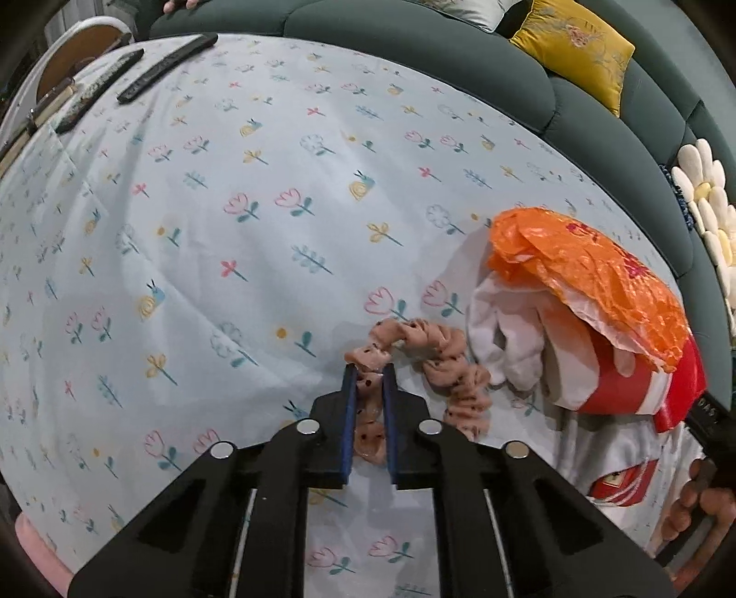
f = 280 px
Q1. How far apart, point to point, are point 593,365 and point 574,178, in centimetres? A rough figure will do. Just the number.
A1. 23

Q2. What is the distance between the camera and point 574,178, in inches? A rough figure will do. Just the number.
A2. 9

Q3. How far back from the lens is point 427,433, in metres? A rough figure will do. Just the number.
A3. 0.08

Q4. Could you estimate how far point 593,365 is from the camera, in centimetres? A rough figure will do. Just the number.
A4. 11

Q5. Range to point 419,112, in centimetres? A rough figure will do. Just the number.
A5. 20

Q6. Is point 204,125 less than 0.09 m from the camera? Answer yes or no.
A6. no

